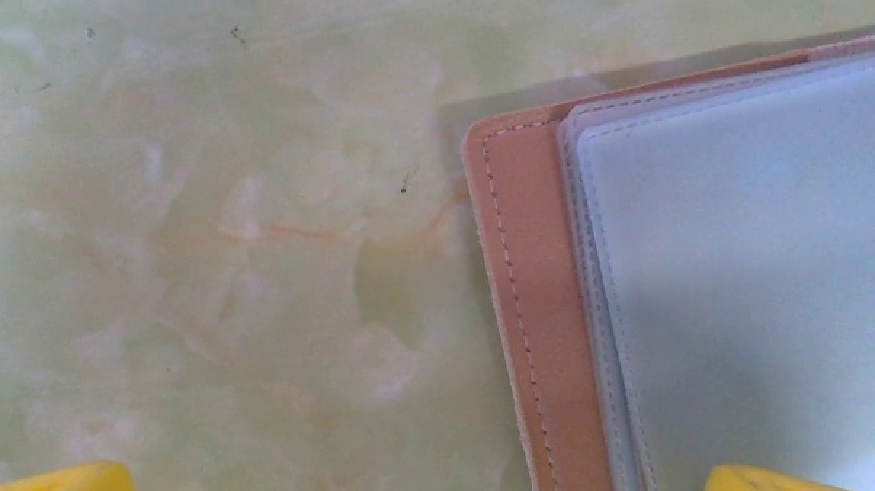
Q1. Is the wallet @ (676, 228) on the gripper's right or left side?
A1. Right

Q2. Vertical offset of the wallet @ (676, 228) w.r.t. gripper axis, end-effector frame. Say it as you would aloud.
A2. Three centimetres up

